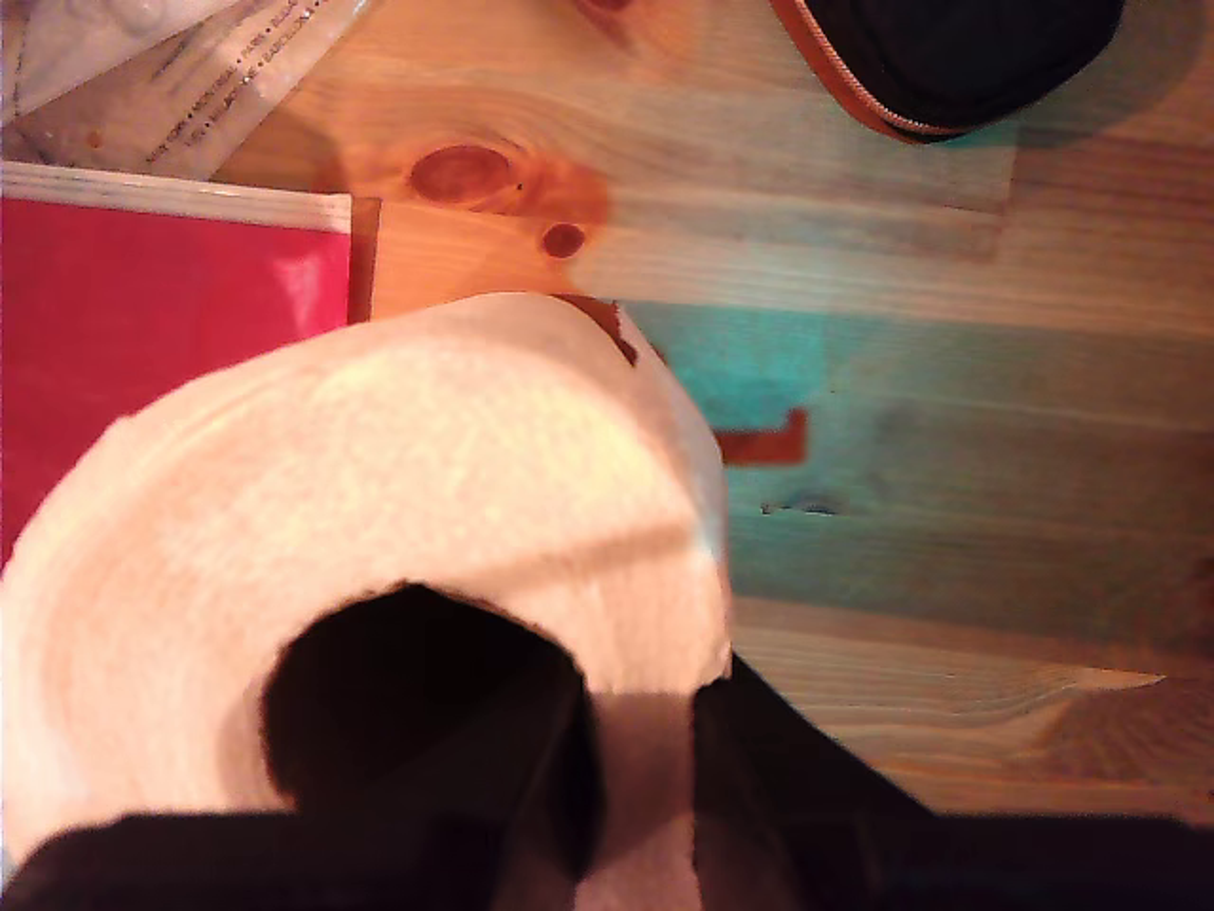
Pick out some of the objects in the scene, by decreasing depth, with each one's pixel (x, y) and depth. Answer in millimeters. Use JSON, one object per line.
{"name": "clear plastic bag", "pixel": [183, 105], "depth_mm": 297}
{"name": "black zippered case", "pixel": [915, 71], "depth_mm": 253}

